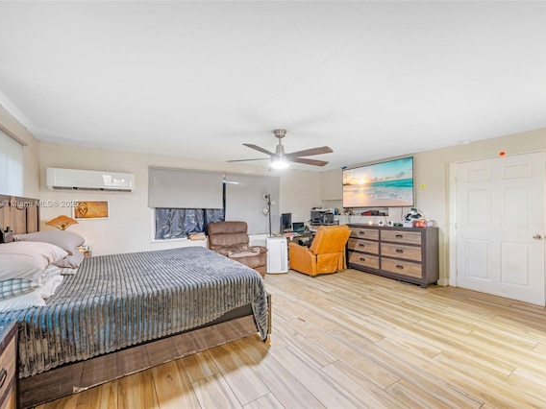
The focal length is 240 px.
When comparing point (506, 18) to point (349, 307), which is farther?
point (349, 307)

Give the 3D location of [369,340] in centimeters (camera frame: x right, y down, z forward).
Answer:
(99, 140, 253)

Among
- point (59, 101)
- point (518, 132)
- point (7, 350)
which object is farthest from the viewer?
point (518, 132)

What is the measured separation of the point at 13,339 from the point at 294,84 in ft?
8.46

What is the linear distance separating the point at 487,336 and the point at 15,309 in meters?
4.16

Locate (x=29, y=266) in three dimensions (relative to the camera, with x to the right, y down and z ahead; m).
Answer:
(-1.60, 0.40, 1.50)

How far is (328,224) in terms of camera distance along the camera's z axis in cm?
612

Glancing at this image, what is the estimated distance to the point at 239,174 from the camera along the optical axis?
541cm

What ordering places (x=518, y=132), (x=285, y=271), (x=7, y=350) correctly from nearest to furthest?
(x=7, y=350), (x=518, y=132), (x=285, y=271)

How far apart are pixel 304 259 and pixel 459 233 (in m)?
2.72

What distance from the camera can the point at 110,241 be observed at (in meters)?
4.02

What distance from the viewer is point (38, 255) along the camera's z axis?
1645 millimetres

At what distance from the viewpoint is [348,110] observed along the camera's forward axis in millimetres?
2600

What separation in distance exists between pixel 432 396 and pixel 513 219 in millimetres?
3238

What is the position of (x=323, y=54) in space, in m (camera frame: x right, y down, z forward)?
(0.33, -1.02, 1.63)

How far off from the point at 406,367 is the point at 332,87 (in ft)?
8.19

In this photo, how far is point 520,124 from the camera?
3.18m

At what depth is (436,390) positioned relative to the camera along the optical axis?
6.15 ft

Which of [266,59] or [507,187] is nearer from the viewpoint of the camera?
[266,59]

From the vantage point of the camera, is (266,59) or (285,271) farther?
(285,271)

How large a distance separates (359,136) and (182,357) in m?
3.47

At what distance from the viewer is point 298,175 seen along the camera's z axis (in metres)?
6.35

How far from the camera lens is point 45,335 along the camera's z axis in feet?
4.88
